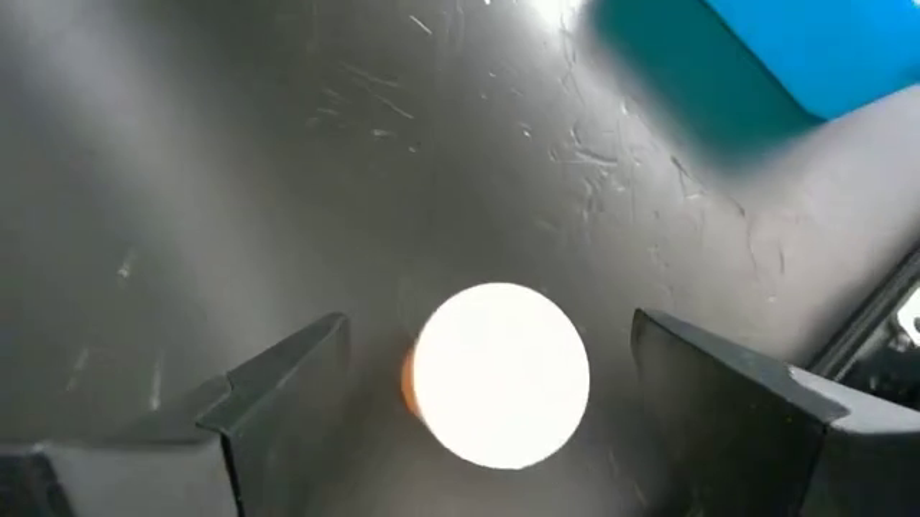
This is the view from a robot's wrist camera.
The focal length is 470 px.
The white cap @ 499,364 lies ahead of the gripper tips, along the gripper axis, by 0.010m.
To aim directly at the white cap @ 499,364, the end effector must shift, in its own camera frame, down.
